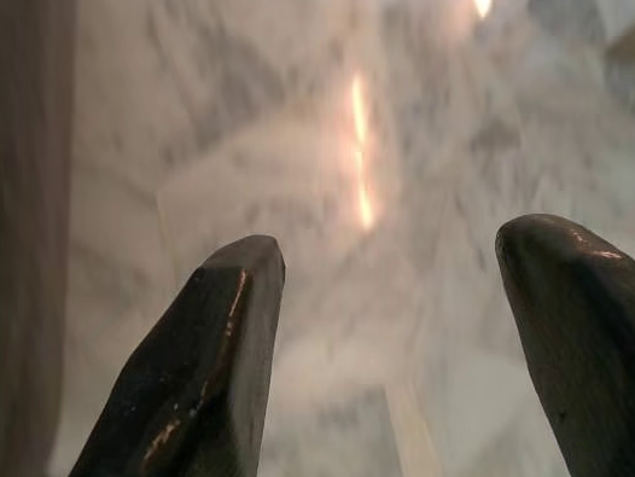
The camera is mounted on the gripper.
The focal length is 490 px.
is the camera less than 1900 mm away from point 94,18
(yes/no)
Yes.
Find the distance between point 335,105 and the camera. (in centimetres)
Looks like 79.4 cm.
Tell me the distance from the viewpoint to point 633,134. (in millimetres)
Maybe 1030 mm.
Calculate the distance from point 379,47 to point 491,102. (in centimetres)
Just about 21.7 cm.
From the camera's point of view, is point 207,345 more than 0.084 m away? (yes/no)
No.
